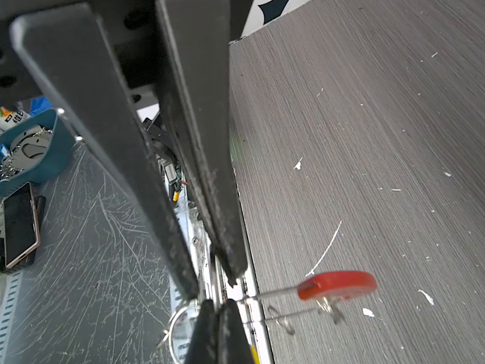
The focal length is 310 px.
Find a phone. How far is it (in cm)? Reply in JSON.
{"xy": [20, 204], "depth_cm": 66.2}
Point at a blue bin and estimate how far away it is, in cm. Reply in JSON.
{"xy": [53, 162], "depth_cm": 67.9}
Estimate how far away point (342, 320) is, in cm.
33.8
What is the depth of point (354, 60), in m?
0.501
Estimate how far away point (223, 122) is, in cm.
9.0
